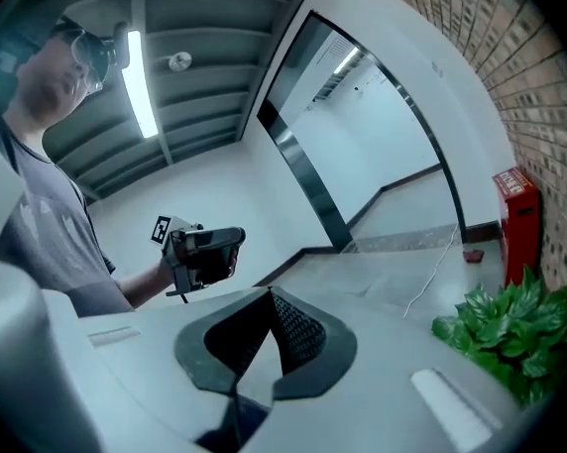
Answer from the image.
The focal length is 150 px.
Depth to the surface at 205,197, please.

Roughly 234.6 cm.

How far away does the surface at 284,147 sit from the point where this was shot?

Roughly 219.3 cm.

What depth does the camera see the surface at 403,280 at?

Roughly 117.3 cm.

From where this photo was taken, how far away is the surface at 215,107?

Roughly 173.7 cm.

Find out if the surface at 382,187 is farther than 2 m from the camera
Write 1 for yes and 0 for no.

1

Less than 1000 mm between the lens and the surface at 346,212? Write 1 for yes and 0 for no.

0

